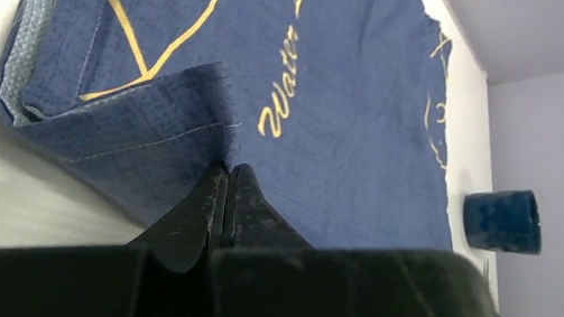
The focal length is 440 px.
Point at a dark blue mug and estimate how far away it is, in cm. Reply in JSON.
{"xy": [501, 222], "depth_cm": 60.1}
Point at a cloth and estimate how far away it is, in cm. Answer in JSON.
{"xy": [220, 9], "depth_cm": 26.1}
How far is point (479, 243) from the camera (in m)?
0.63
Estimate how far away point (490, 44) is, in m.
0.83
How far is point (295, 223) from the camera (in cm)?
29.4
